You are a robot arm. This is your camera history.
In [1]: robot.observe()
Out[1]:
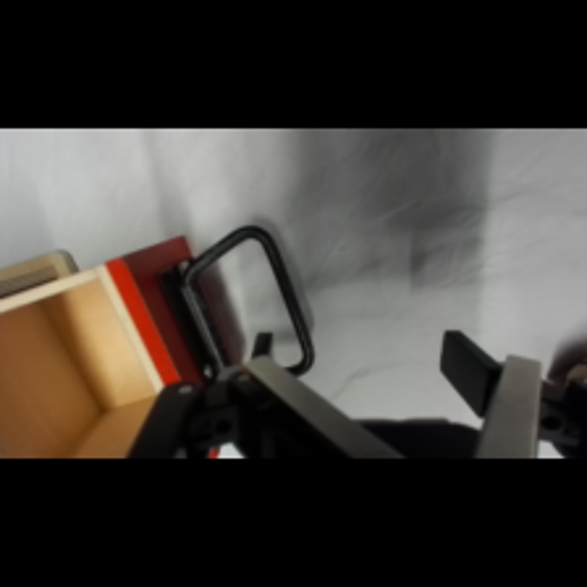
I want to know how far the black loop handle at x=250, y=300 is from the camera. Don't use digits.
twenty-three centimetres
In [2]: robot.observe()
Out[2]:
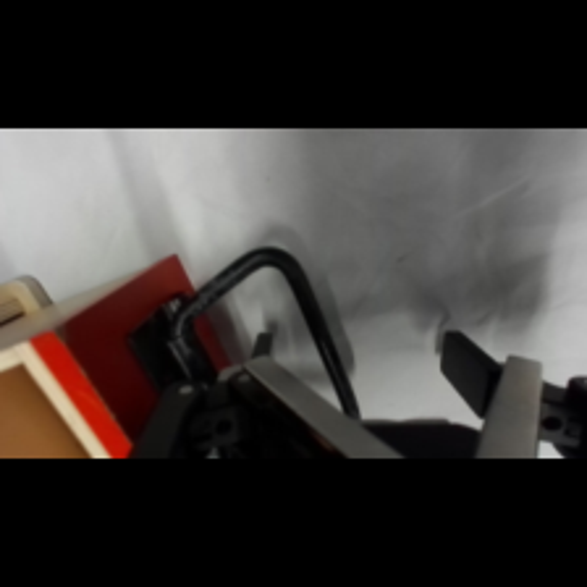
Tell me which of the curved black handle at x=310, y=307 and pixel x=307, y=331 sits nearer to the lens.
the curved black handle at x=310, y=307
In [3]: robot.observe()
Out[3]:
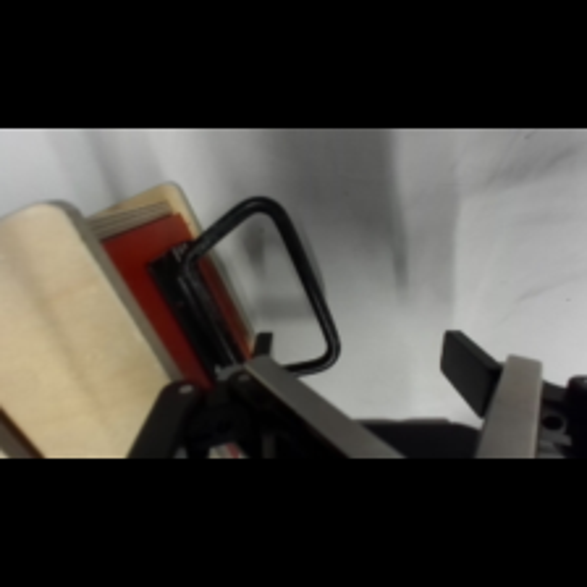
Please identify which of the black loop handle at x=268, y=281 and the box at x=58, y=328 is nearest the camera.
the box
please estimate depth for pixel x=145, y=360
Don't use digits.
twelve centimetres
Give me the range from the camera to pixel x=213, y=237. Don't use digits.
nineteen centimetres
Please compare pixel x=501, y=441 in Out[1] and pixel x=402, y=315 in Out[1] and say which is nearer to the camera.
pixel x=501, y=441 in Out[1]
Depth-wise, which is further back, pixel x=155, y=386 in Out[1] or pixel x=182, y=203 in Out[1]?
pixel x=182, y=203 in Out[1]
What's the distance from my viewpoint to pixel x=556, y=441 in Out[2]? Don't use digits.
ten centimetres
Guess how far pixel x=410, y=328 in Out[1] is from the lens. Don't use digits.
twenty-two centimetres
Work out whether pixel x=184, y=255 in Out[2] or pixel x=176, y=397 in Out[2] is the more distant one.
pixel x=184, y=255 in Out[2]
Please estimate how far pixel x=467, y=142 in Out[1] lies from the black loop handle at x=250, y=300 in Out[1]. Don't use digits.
seventeen centimetres
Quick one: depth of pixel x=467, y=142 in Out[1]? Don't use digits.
nineteen centimetres
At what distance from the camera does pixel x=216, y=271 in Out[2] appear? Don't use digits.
sixteen centimetres
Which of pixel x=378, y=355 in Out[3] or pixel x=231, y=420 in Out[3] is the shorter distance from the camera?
pixel x=231, y=420 in Out[3]
